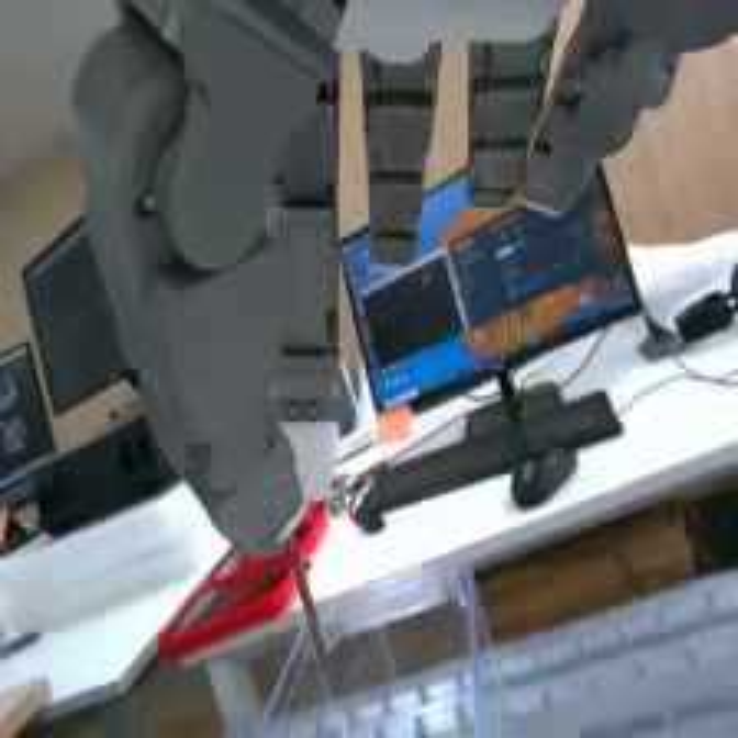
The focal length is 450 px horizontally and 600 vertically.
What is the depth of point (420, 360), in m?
0.97
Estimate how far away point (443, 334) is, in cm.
95.6
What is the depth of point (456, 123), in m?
2.57
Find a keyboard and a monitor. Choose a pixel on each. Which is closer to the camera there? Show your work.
Keyboard: pixel (588, 420), depth ≈ 70.5 cm
Monitor: pixel (482, 294), depth ≈ 92.5 cm
Compare the depths: 70.5 < 92.5
Closer: keyboard
